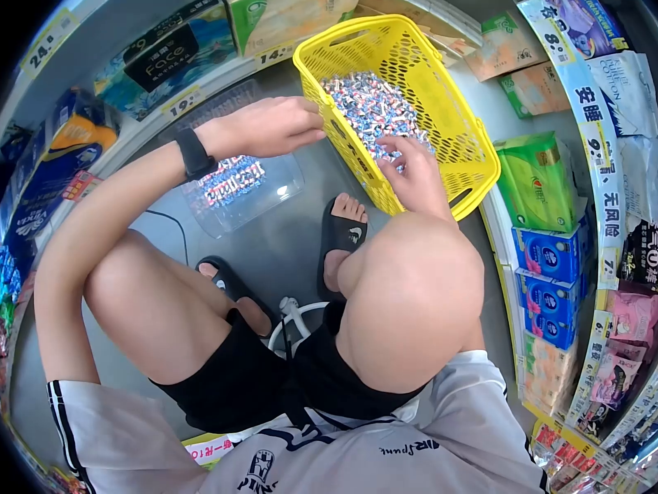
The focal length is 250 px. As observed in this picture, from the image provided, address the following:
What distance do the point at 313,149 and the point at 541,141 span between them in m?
0.600

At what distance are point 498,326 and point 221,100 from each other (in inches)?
52.92

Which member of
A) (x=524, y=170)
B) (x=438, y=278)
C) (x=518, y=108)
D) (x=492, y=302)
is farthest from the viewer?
(x=492, y=302)

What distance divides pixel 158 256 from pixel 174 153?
13.2 cm

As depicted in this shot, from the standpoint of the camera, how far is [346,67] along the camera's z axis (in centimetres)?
53.6

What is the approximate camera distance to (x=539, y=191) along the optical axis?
47.3 cm

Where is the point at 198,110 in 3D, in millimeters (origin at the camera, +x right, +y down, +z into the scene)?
(-355, -363, 540)

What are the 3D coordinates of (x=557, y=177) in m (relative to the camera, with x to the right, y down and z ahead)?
(0.542, -0.178, 0.404)

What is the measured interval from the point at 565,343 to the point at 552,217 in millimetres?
479

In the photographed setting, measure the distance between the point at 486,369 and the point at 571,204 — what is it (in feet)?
1.742

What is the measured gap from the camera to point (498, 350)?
98.1 centimetres

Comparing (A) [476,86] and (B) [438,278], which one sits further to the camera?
(A) [476,86]

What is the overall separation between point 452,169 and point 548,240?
13.81 inches

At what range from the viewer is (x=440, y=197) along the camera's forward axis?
12.63 inches

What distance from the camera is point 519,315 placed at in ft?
2.409

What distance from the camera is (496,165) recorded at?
18.94 inches

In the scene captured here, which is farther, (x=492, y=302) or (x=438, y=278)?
(x=492, y=302)

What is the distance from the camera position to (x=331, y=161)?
66.3 centimetres

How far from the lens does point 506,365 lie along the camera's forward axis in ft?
3.293

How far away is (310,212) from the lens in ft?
2.205

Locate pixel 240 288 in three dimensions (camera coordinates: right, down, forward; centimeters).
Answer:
(-24.0, 10.8, 64.4)

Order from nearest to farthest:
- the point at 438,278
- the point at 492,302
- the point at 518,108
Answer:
the point at 438,278 → the point at 518,108 → the point at 492,302

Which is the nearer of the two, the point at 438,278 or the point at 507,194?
the point at 438,278
